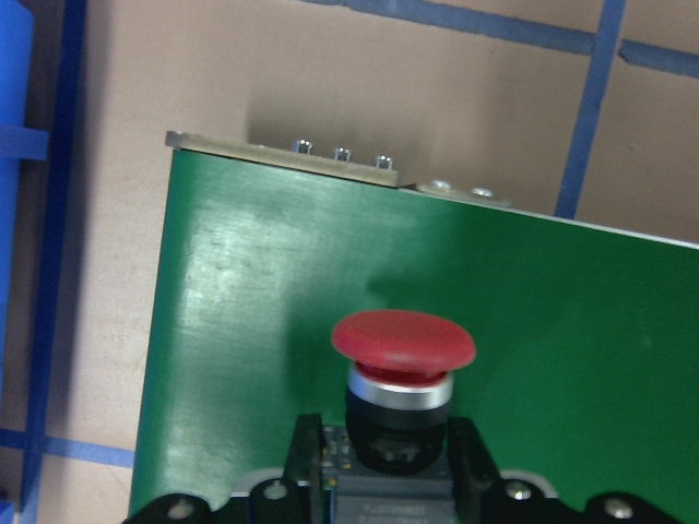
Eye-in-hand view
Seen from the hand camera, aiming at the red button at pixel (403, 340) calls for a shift up.
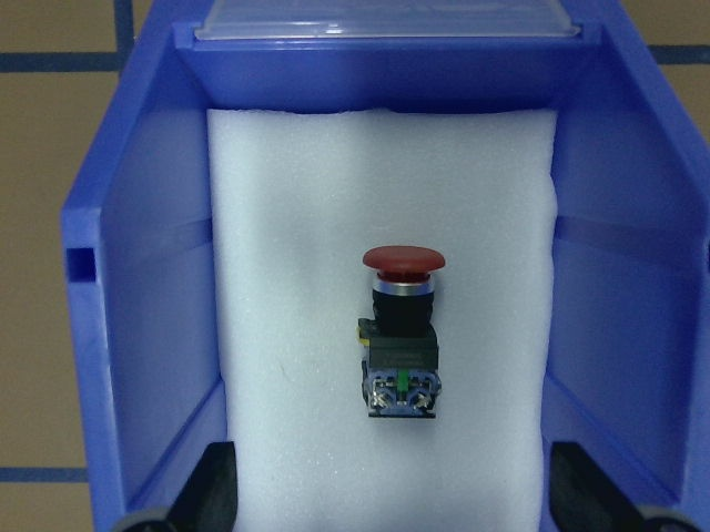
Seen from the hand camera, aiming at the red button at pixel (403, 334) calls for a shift up.
